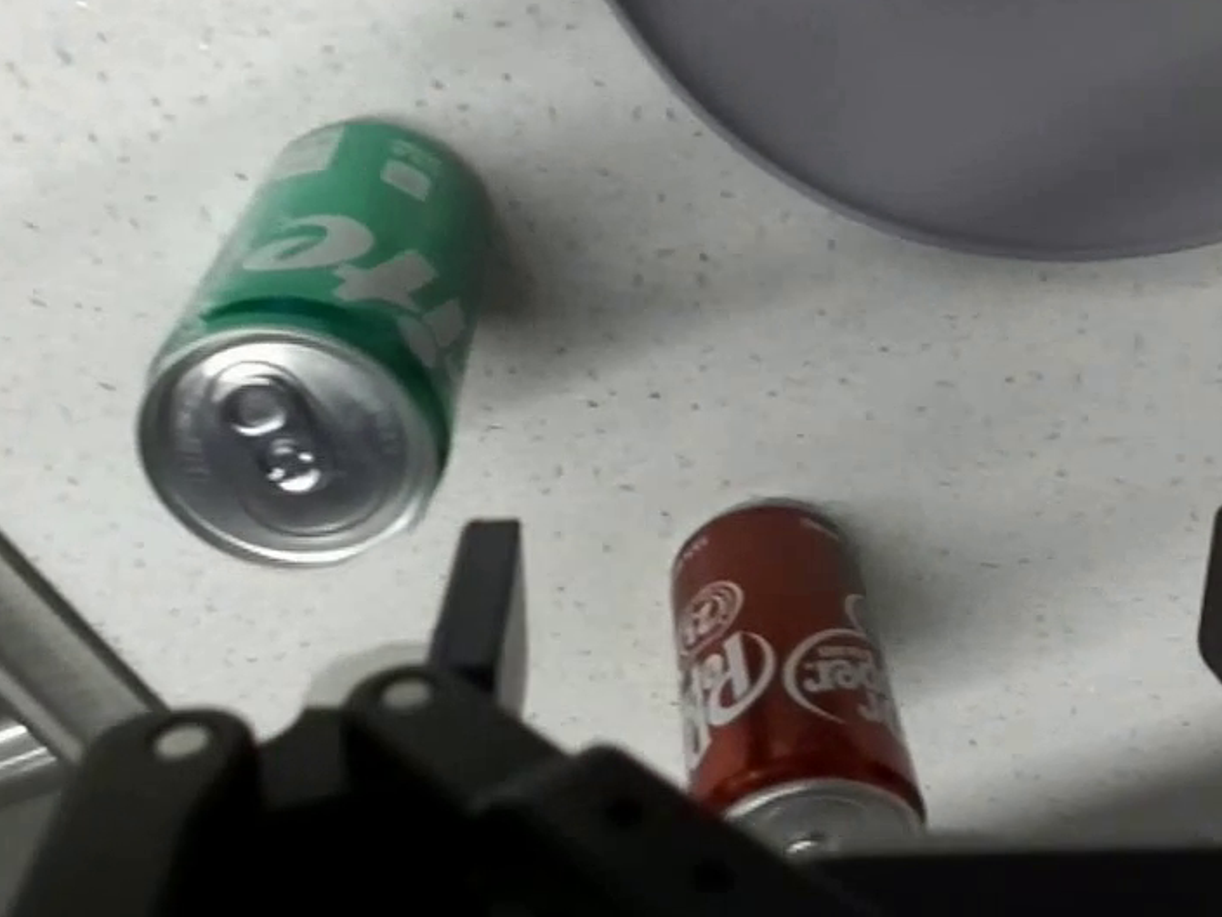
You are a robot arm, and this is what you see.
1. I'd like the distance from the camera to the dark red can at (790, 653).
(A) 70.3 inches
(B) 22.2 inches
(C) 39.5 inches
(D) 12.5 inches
(D) 12.5 inches
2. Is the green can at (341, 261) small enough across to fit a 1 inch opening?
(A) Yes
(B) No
(B) No
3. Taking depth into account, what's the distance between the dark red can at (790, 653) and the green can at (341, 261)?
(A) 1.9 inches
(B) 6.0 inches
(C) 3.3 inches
(B) 6.0 inches
